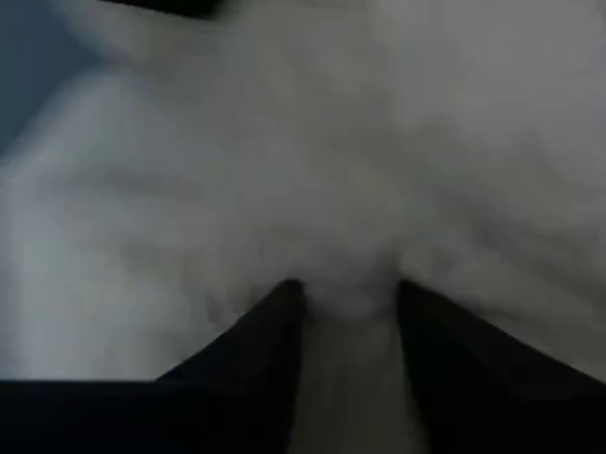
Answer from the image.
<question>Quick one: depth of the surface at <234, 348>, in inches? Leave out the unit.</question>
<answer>2.7</answer>
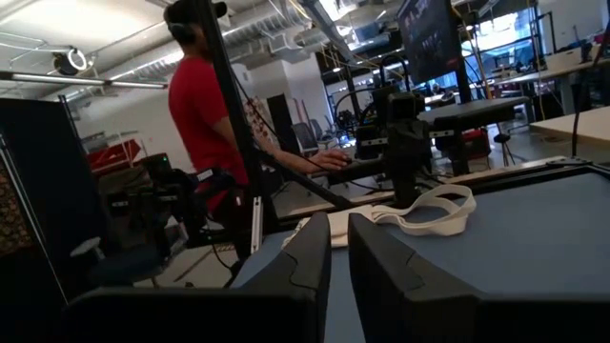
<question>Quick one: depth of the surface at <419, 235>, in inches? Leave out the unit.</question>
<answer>22.7</answer>
